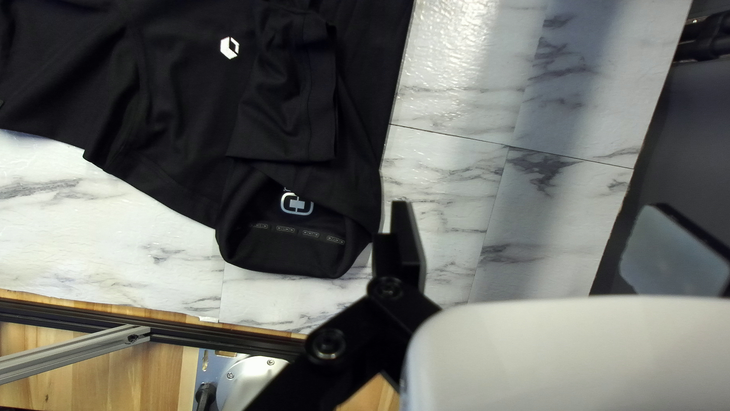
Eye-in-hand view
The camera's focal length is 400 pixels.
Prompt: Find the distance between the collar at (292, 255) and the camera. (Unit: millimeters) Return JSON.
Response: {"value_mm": 472}

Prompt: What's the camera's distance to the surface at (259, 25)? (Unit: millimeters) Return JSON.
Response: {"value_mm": 408}

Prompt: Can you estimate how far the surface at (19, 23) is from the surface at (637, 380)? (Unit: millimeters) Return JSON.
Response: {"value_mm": 562}

